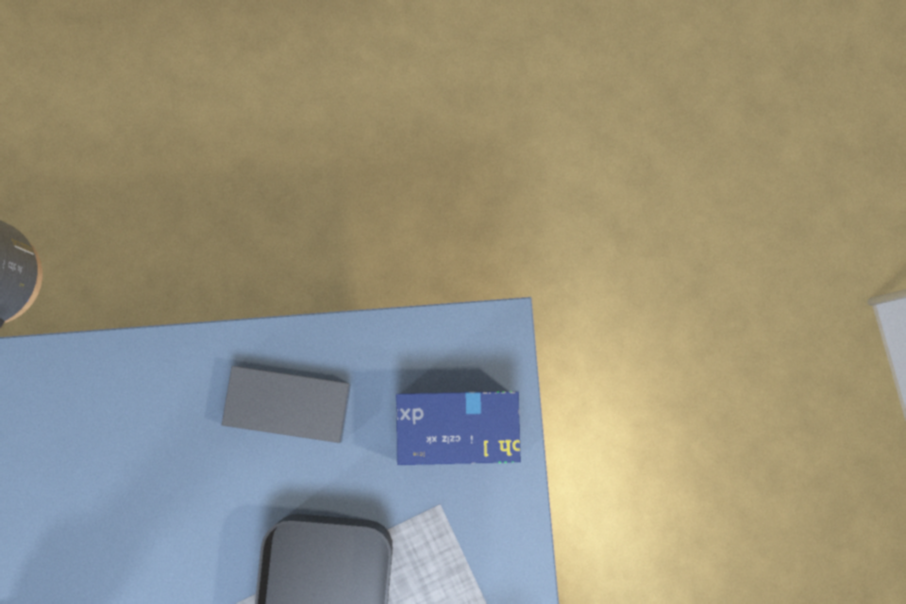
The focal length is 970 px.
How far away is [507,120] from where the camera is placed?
1.827 metres

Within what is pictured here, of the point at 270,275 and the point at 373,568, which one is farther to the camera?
the point at 270,275

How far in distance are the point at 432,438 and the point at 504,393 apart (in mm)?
79

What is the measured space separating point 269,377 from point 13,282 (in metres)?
0.305

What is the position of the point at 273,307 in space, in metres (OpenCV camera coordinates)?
(-0.327, 0.009, 1.771)

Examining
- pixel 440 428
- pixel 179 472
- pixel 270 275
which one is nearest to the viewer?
pixel 440 428

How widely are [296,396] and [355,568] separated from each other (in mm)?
179

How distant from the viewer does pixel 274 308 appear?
177.1 centimetres

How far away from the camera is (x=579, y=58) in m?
1.846

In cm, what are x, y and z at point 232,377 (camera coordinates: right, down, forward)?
(-21.5, 7.3, 94.9)

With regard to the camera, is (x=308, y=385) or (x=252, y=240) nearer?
(x=308, y=385)

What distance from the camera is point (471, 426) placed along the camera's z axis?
90.5 centimetres

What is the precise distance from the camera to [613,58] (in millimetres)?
1849

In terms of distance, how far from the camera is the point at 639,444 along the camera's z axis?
5.805 feet

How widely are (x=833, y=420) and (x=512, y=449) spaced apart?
1097 mm

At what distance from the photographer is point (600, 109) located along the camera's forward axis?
72.32 inches

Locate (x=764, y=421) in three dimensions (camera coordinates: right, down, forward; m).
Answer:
(0.571, 0.219, 1.783)

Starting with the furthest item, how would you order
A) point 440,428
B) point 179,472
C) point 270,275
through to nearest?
point 270,275
point 179,472
point 440,428

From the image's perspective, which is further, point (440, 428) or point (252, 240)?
point (252, 240)

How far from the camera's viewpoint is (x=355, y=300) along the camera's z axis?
1.779 meters

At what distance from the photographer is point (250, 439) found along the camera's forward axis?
0.972 m

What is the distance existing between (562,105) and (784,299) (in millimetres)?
550

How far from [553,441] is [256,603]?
94.4cm
